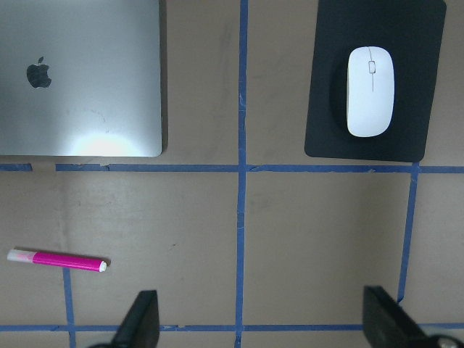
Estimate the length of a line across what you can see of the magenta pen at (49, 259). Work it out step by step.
Physical size: about 13.7 cm
Opposite edges: (8, 254), (106, 266)
Size in the image = sqrt((106 - 8)^2 + (266 - 254)^2) = 99 px
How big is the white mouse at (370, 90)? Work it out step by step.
Physical size: about 11.2 cm
Opposite edges: (370, 46), (370, 136)
Size in the image = 136 - 46 = 90 px
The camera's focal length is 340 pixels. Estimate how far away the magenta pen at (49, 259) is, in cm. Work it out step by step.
Distance = focal length * physical size / size in the image = 340 * 13.7 / 99 = 47.1 cm
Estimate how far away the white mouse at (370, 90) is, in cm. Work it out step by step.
Distance = focal length * physical size / size in the image = 340 * 11.2 / 90 = 42.3 cm
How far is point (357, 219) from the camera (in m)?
0.473
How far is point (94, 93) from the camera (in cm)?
42.9
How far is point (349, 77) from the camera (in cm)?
41.5
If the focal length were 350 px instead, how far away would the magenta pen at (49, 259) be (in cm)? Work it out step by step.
Distance = focal length * physical size / size in the image = 350 * 13.7 / 99 = 48.4 cm
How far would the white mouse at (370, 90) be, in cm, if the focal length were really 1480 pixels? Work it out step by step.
Distance = focal length * physical size / size in the image = 1480 * 11.2 / 90 = 184.2 cm
